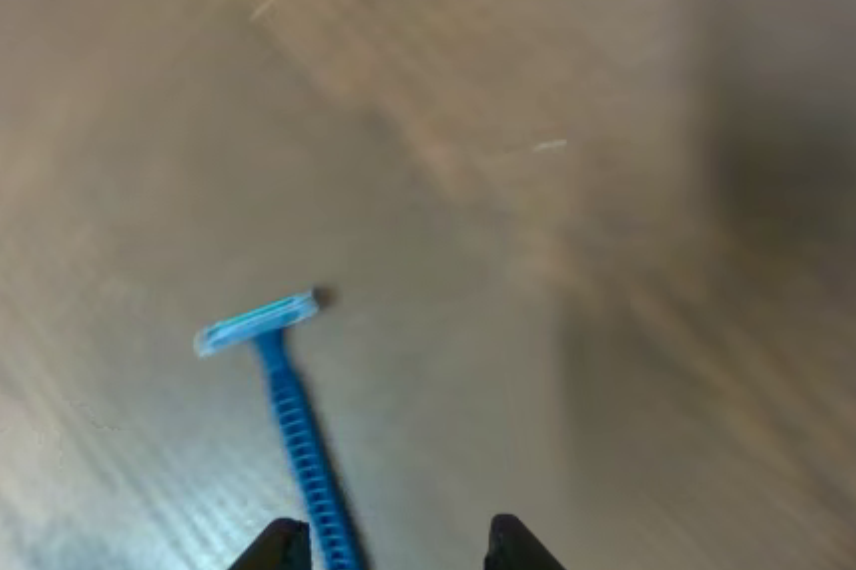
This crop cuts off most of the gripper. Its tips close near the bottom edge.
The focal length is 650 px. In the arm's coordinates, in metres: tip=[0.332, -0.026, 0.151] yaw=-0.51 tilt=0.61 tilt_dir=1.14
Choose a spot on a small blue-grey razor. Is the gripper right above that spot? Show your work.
Small blue-grey razor: pixel (258, 327)
Spot straight below the gripper: (399, 470)
Error right in the picture: about -0.057 m
Error up in the picture: about 0.055 m
Picture right, in the arm's axes = (cos(yaw), sin(yaw)) = (cos(-0.51), sin(-0.51)) = (0.873, -0.488)
Picture up, in the arm's axes = (-sin(yaw), cos(yaw)) = (0.488, 0.873)
Move = error right * picture right + error up * picture up = -0.057 * (0.873, -0.488) + 0.055 * (0.488, 0.873) = (-0.023, 0.076) m
Goal = tip + move = (0.332, -0.026) + (-0.023, 0.076) = (0.309, 0.050) m
Distance to move = sqrt((-0.023)^2 + 0.076^2) = 0.079 m
Lined up (within 0.02 m)? 0.079 >= 0.02, so no
